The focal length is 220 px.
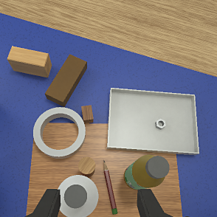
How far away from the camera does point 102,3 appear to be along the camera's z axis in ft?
4.733

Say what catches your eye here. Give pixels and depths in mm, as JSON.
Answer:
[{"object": "cylinder", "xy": [86, 167], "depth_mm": 360}, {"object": "pencil", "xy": [110, 190], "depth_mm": 404}, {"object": "bottle", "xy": [77, 196], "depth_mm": 271}, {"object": "block", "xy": [87, 114], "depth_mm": 449}]

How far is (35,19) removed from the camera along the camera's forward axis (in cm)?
135.3

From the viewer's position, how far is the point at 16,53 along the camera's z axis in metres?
0.464

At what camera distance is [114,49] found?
545 mm

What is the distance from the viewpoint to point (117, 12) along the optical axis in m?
1.425

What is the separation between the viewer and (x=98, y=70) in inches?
20.42

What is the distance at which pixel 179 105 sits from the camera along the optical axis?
19.52 inches

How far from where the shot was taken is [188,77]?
1.744 feet
